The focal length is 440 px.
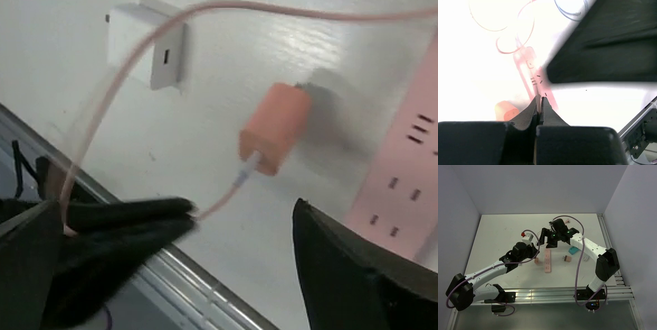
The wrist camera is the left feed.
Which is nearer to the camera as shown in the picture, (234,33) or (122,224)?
(122,224)

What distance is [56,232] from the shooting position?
0.140m

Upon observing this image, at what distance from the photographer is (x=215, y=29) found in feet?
1.069

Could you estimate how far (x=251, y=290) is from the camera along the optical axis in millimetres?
401

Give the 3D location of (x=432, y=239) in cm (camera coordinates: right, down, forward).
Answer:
(13.0, 4.5, 27.6)

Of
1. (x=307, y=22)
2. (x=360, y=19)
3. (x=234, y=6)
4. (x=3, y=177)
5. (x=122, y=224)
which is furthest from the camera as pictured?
(x=3, y=177)

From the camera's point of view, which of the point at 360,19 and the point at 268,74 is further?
the point at 268,74

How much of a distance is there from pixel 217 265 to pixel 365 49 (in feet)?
0.798

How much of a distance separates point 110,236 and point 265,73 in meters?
0.184

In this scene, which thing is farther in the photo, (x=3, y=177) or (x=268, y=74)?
(x=3, y=177)

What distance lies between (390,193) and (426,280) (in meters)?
0.179

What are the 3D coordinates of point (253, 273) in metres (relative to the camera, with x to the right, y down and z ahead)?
(0.029, 0.095, 0.392)

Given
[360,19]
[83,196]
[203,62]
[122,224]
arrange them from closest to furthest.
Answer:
[122,224] < [360,19] < [203,62] < [83,196]

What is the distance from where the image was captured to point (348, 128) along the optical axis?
28.7 centimetres

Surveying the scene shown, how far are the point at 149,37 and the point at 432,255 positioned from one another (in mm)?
245

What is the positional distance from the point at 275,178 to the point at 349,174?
6.0 cm

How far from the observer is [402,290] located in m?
0.076

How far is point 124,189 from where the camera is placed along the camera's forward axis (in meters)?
0.478

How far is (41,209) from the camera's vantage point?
12.8cm

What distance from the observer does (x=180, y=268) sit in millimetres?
459

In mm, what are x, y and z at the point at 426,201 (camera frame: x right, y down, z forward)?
(110, 19, 242)

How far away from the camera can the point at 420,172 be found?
238 mm

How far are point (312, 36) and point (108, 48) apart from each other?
174 mm
